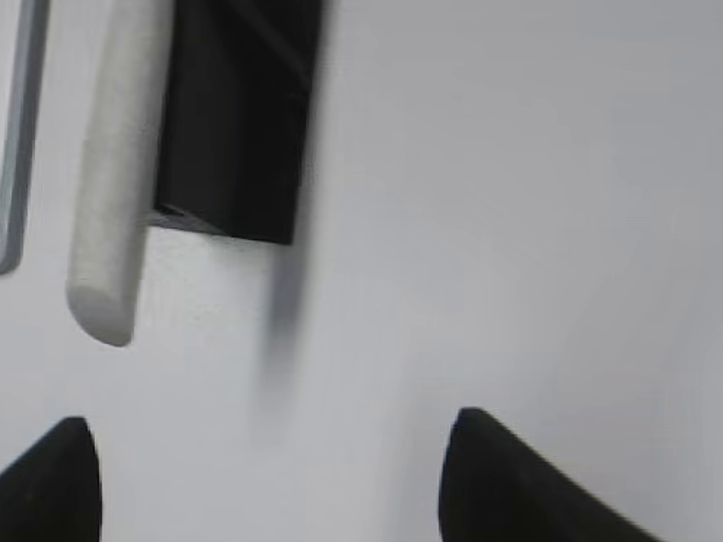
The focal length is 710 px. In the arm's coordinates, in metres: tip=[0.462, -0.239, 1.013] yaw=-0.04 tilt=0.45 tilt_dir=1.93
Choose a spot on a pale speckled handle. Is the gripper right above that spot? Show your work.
Pale speckled handle: pixel (123, 139)
Going straight down, the gripper lands at: (350, 366)
Offset right in the image ≈ -0.057 m
Offset up in the image ≈ 0.078 m
Image right, in the arm's axes = (cos(yaw), sin(yaw)) = (cos(-0.04), sin(-0.04)) = (0.999, -0.040)
Image up, in the arm's axes = (-sin(yaw), cos(yaw)) = (0.040, 0.999)
Move = offset right × image right + offset up × image up = -0.057 × (0.999, -0.040) + 0.078 × (0.040, 0.999) = (-0.054, 0.080) m
New position = tip + move = (0.462, -0.239) + (-0.054, 0.080) = (0.408, -0.159) m
Distance to move = √((-0.054)² + 0.080²) = 0.097 m
Lined up (within 0.02 m)? 0.097 ≥ 0.02, so no
